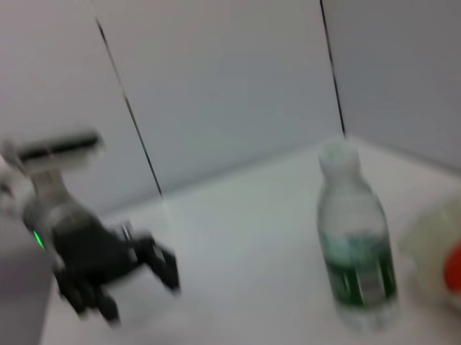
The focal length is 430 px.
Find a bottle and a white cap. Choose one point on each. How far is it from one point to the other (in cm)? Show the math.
Bottle: pixel (351, 218), depth ≈ 35.9 cm
White cap: pixel (338, 158), depth ≈ 34.5 cm
Difference across the image ≈ 5.1 cm
Depth difference = 35.9 − 34.5 = 1.4 cm
Distance = √(difference across the image² + depth difference²) = √(5.1² + 1.4²) = 5.3 cm
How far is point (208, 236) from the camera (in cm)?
64.5
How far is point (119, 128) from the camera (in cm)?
81.6
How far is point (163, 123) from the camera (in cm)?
83.1
